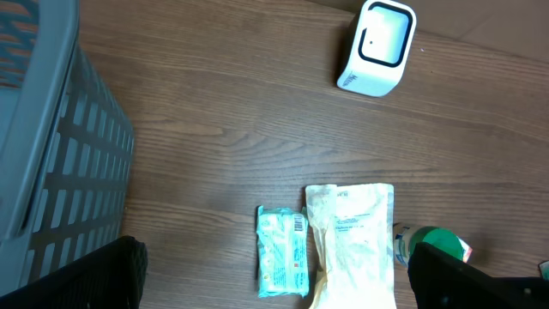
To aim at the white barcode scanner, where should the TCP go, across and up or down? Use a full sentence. The move is 15.9 centimetres to the right and 6.0 centimetres up.
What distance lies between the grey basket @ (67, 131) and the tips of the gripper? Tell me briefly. Approximately 17.1 centimetres.
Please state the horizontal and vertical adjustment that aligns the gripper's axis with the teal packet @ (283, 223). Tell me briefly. You'd move 1.1 centimetres to the right and 19.4 centimetres down.
